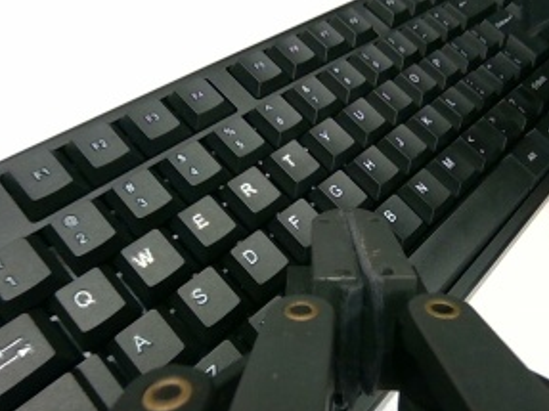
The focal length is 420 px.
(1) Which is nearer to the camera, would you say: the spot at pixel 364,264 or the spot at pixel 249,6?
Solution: spot at pixel 364,264
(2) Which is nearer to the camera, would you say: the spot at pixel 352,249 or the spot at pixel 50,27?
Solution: spot at pixel 352,249
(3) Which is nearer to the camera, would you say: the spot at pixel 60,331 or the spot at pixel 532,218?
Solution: spot at pixel 60,331
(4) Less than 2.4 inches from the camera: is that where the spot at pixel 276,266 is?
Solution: no
